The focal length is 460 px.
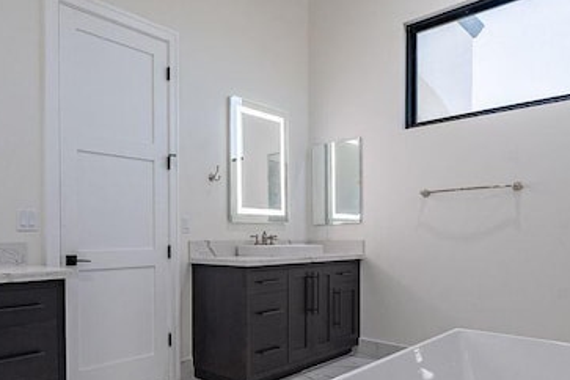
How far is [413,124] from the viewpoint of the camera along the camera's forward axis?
13.0 feet

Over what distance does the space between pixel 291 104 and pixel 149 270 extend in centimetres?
211

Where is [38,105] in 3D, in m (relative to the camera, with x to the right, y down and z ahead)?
(-1.37, -0.47, 2.44)

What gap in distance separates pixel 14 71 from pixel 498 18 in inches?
129

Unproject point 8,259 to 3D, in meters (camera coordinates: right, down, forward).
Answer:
(-1.45, 0.36, 2.20)

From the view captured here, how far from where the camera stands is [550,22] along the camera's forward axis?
3.54m

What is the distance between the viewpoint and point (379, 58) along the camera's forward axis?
4142 millimetres

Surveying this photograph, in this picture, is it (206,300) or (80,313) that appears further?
(206,300)

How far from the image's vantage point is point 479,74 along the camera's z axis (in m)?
3.80

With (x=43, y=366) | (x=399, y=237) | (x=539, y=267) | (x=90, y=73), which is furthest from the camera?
(x=399, y=237)

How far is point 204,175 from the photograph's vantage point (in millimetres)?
3438

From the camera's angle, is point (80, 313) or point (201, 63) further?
point (201, 63)

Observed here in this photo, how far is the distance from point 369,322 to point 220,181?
1747mm

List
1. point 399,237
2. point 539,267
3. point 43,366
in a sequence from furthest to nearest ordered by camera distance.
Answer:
point 399,237, point 539,267, point 43,366

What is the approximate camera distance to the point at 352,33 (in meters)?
4.33

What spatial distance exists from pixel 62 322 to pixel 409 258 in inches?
108

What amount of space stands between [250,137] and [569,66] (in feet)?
7.00

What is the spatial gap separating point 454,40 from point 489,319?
209cm

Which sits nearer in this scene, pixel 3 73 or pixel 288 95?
pixel 3 73

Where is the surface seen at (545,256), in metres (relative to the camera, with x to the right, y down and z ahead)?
(1.63, 0.45, 3.27)

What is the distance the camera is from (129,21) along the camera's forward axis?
118 inches

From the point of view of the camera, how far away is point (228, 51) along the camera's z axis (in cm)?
375

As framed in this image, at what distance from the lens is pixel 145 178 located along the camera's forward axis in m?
3.00
